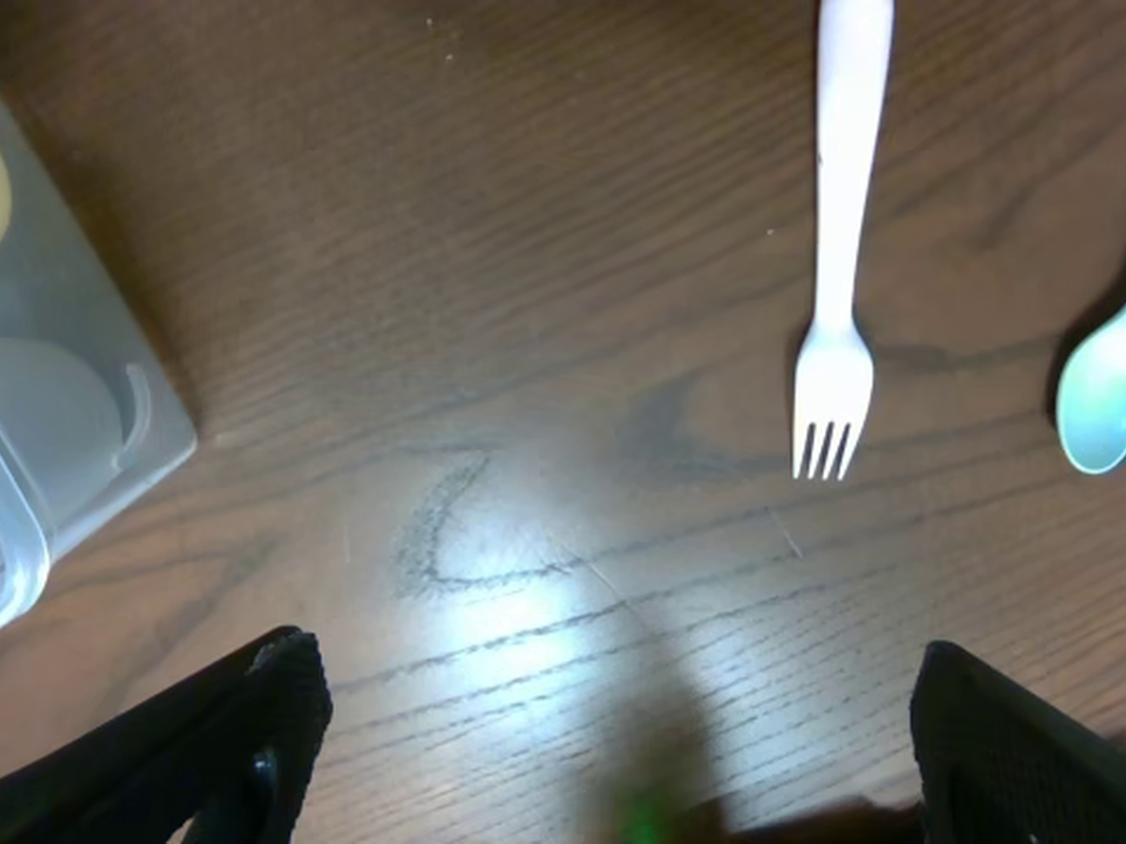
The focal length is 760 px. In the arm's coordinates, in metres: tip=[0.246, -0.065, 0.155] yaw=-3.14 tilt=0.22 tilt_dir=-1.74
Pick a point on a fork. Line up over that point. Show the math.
Fork: pixel (836, 366)
Going straight down, the gripper lands at: (591, 415)
Offset right in the image ≈ 0.079 m
Offset up in the image ≈ 0.019 m
Image right, in the arm's axes = (cos(yaw), sin(yaw)) = (cos(-3.14), sin(-3.14)) = (-1.000, -0.002)
Image up, in the arm's axes = (-sin(yaw), cos(yaw)) = (0.002, -1.000)
Move = offset right * image right + offset up * image up = 0.079 * (-1.000, -0.002) + 0.019 * (0.002, -1.000) = (-0.079, -0.019) m
Goal = tip + move = (0.246, -0.065) + (-0.079, -0.019) = (0.167, -0.084) m
Length of the move = sqrt((-0.079)^2 + (-0.019)^2) = 0.081 m
Lined up already (within 0.02 m)? 0.081 >= 0.02, so no
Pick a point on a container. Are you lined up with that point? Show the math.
Container: pixel (29, 425)
Going straight down, the gripper lands at: (591, 415)
Offset right in the image ≈ -0.139 m
Offset up in the image ≈ 0.012 m
Image right, in the arm's axes = (cos(yaw), sin(yaw)) = (cos(-3.14), sin(-3.14)) = (-1.000, -0.002)
Image up, in the arm's axes = (-sin(yaw), cos(yaw)) = (0.002, -1.000)
Move = offset right * image right + offset up * image up = -0.139 * (-1.000, -0.002) + 0.012 * (0.002, -1.000) = (0.139, -0.012) m
Goal = tip + move = (0.246, -0.065) + (0.139, -0.012) = (0.385, -0.077) m
Length of the move = sqrt(0.139^2 + (-0.012)^2) = 0.140 m
Lined up (within 0.02 m)? 0.140 >= 0.02, so no
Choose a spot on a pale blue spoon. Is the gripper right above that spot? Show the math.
Pale blue spoon: pixel (1117, 362)
Going straight down, the gripper lands at: (591, 415)
Offset right in the image ≈ 0.172 m
Offset up in the image ≈ 0.022 m
Image right, in the arm's axes = (cos(yaw), sin(yaw)) = (cos(-3.14), sin(-3.14)) = (-1.000, -0.002)
Image up, in the arm's axes = (-sin(yaw), cos(yaw)) = (0.002, -1.000)
Move = offset right * image right + offset up * image up = 0.172 * (-1.000, -0.002) + 0.022 * (0.002, -1.000) = (-0.172, -0.022) m
Goal = tip + move = (0.246, -0.065) + (-0.172, -0.022) = (0.074, -0.087) m
Length of the move = sqrt((-0.172)^2 + (-0.022)^2) = 0.173 m
Lined up (within 0.02 m)? 0.173 >= 0.02, so no
